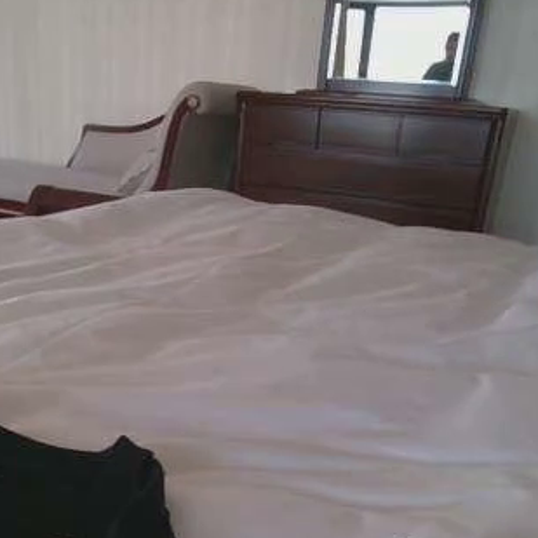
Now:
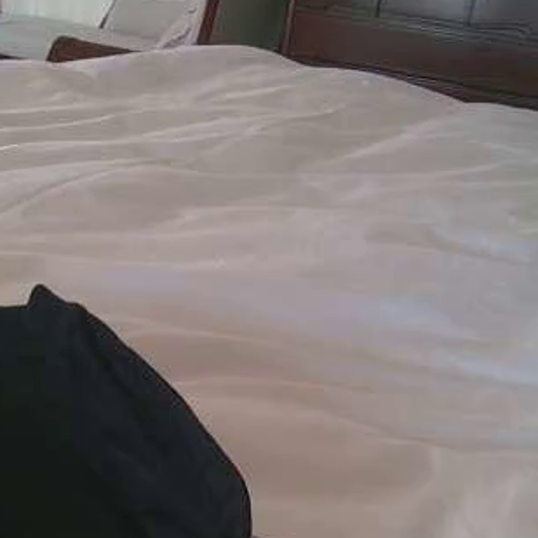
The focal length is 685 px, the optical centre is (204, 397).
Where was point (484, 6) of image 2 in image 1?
[409, 136]
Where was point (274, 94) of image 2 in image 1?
[231, 234]
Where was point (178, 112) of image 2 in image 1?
[152, 256]
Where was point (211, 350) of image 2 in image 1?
[199, 452]
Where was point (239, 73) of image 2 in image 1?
[199, 214]
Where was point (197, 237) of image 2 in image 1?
[180, 365]
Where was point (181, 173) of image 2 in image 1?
[161, 312]
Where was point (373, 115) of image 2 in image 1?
[315, 247]
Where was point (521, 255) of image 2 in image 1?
[434, 361]
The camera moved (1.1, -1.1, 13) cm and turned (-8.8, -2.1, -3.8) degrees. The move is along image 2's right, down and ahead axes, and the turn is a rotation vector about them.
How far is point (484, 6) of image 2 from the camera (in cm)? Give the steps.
In image 1: (409, 136)
Lens distortion: too large to triangulate
Depth by eye ≈ 241.7 cm
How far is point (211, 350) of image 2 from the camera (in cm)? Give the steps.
In image 1: (199, 452)
Lens distortion: small
Corrected for the turn = (199, 452) rotated by (8.8, 2.1, 3.8) degrees = (224, 347)
Parallax in x = 224 - 211 = 13 px
Pixels from centre = 224 - 204 = 20 px
Depth = (focal length * move right - pixels from centre * move ahead) / parallax = (685 * 1.1 - 20 * 13) / 13 = (753.5 - 260) / 13 = 493.5 / 13 = 38.0 cm
